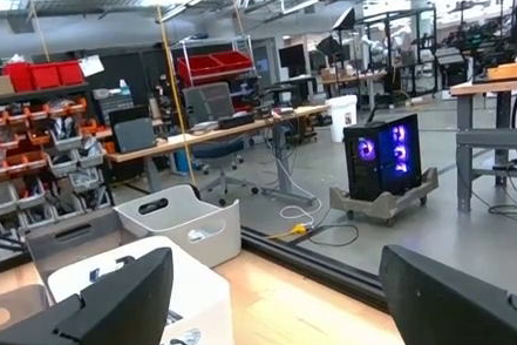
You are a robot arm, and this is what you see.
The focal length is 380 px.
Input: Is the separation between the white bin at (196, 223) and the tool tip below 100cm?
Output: yes
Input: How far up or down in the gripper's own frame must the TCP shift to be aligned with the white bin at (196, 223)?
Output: 15.6cm down
